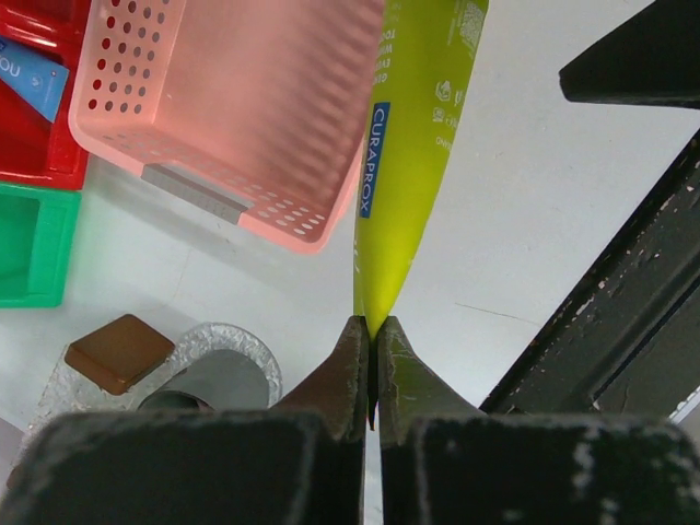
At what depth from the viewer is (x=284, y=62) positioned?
0.385 metres

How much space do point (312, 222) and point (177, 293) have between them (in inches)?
7.13

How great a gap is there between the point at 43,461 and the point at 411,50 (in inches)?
4.71

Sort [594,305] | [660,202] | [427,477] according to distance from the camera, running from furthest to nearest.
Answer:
[594,305] > [660,202] > [427,477]

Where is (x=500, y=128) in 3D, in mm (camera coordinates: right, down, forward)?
(118, -105, 360)

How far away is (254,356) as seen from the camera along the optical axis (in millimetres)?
463

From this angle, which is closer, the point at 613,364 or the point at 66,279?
the point at 613,364

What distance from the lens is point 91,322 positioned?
19.85 inches

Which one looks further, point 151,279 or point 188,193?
point 151,279

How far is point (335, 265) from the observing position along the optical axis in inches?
16.67

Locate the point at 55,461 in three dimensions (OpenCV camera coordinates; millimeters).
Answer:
(-20, 14, 33)

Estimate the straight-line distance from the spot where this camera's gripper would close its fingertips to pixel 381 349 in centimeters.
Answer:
4.1

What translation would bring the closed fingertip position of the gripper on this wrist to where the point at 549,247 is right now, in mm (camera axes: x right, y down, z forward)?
(155, -31, 226)

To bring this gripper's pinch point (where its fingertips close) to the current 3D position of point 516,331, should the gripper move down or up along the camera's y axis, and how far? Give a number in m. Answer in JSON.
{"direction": "down", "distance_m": 0.041}

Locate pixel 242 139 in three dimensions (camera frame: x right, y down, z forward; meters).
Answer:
(-0.091, -0.105, 0.410)

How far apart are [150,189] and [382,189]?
0.376 meters

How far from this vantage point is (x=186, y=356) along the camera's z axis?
0.482 meters

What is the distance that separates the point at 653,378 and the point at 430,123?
1.209ft

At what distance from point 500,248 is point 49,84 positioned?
1.270 feet

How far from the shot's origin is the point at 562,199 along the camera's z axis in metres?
0.363

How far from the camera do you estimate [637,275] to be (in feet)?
1.181

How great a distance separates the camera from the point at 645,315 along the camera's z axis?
14.40 inches

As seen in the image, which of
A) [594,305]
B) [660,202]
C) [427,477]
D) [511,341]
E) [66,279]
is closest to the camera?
[427,477]

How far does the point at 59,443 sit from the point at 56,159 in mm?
452

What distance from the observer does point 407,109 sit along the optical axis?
4.91 inches

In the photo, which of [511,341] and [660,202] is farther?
[511,341]

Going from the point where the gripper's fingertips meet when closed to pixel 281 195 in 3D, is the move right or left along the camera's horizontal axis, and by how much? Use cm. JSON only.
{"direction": "left", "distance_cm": 6.6}
